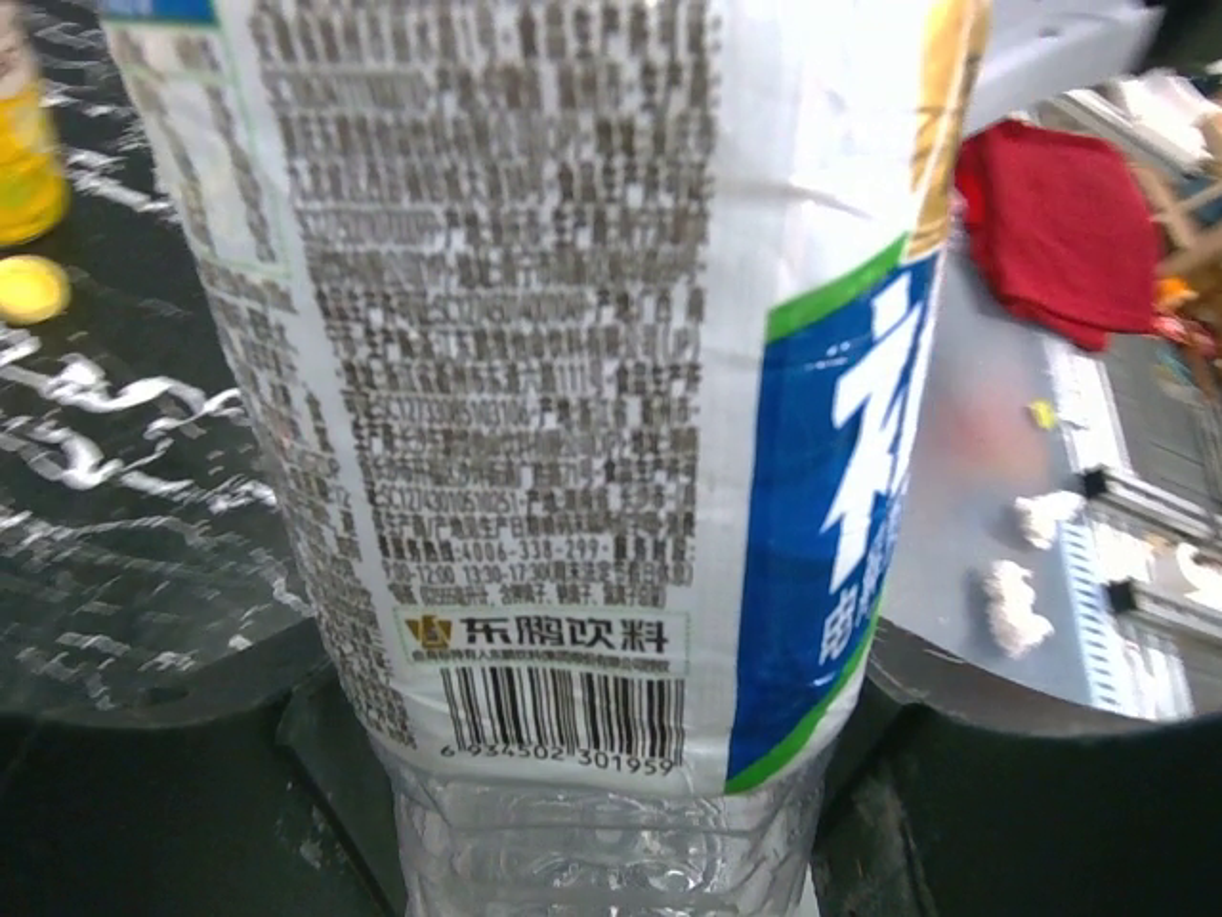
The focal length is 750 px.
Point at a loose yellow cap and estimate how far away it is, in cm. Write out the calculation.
Pixel: (29, 287)
Edges: (35, 256), (35, 323)
Size in pixels = 323 − 256 = 67 px
True size ≈ 3.3 cm
Distance from the camera = focal length × true size / size in pixels = 750 × 3.3 / 67 = 36.9 cm
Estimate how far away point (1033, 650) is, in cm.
56.7
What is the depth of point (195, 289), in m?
0.402
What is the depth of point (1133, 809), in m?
0.046
